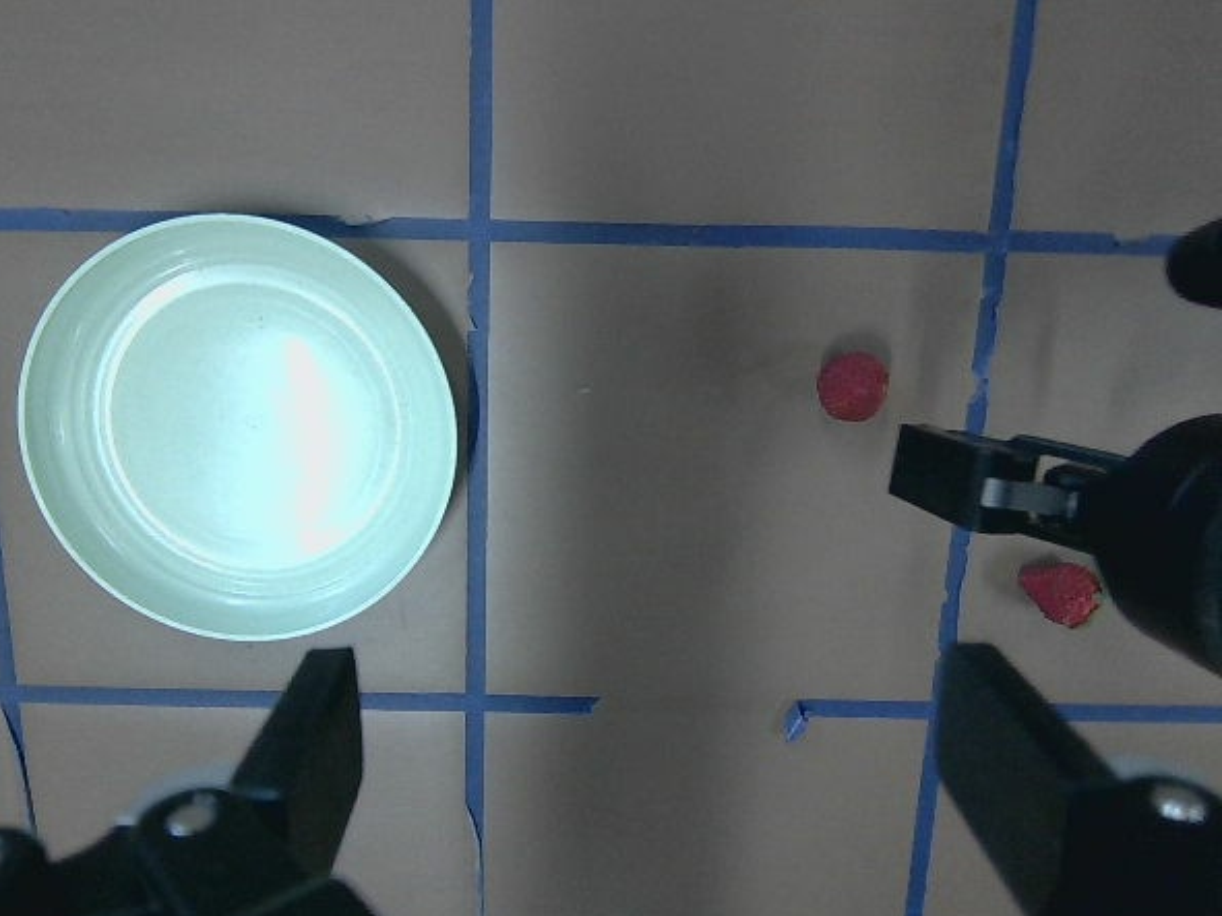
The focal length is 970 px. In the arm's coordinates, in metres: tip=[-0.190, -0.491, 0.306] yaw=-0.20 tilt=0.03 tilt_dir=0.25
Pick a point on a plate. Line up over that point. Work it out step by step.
Plate: pixel (236, 408)
Spot straight below the gripper: (598, 399)
Gap right in the picture ~ -0.168 m
Gap up in the picture ~ -0.001 m
Picture right, in the arm's axes = (cos(yaw), sin(yaw)) = (cos(-0.20), sin(-0.20)) = (0.980, -0.199)
Picture up, in the arm's axes = (-sin(yaw), cos(yaw)) = (0.199, 0.980)
Move = gap right * picture right + gap up * picture up = -0.168 * (0.980, -0.199) + (-0.001) * (0.199, 0.980) = (-0.165, 0.032) m
New position = tip + move = (-0.190, -0.491) + (-0.165, 0.032) = (-0.355, -0.459) m
Length of the move = sqrt((-0.165)**2 + 0.032**2) = 0.168 m
Lined up to begin with (within 0.02 m)? 0.168 >= 0.02, so no
